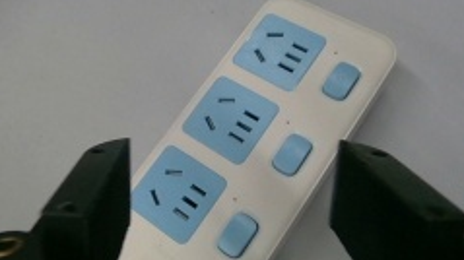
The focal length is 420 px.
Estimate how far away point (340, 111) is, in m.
0.185
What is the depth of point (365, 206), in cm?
8.9
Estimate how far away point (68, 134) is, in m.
0.242
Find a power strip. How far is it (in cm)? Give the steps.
Pixel: (228, 177)
Opposite edges: (171, 127), (301, 212)
Size in pixels = sqrt((301 - 171)**2 + (212 - 127)**2) = 155 px
True size ~ 6.9 cm
Depth = focal length * true size / size in pixels = 420 * 6.9 / 155 = 18.7 cm
